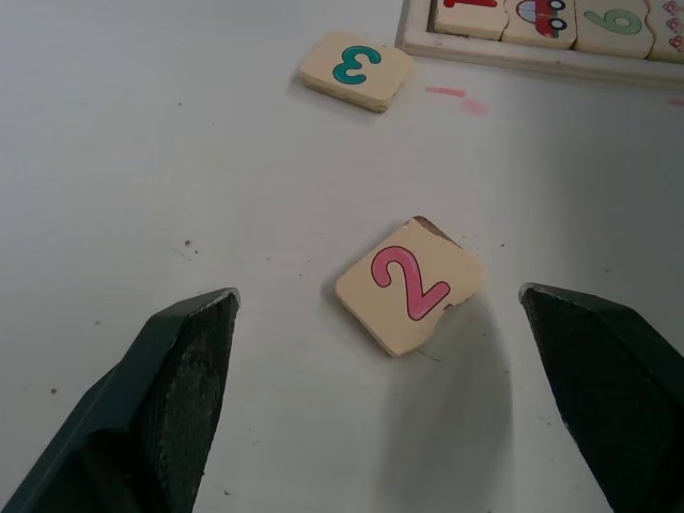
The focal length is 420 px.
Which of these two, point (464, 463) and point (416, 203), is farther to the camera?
point (416, 203)

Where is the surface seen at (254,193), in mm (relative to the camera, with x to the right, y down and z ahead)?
(-27, -19, 131)

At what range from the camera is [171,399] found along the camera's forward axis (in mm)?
65

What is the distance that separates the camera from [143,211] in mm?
128

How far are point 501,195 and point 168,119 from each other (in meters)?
0.114

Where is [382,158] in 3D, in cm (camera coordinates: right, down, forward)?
(1.3, -3.2, 13.8)

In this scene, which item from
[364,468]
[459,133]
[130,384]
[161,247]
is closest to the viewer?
[130,384]

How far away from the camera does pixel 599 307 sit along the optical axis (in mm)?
77

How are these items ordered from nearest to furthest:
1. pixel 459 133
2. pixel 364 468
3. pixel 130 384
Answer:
pixel 130 384, pixel 364 468, pixel 459 133

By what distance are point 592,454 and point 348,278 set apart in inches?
2.60

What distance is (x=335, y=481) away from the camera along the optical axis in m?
0.095

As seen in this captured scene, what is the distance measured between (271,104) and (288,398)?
0.328ft

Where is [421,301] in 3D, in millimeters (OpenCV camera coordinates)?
(21, 12, 113)

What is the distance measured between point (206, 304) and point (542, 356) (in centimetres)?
7.3

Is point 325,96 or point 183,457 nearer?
point 183,457

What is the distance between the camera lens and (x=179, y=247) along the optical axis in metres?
0.122

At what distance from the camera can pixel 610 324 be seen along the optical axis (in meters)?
0.072

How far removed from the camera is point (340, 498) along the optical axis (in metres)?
0.094

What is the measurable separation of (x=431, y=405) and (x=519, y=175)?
7.9 cm

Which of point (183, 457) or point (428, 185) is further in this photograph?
point (428, 185)

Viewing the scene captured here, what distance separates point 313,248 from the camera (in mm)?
123

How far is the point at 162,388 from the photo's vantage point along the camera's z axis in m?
0.062

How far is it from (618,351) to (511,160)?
0.084m
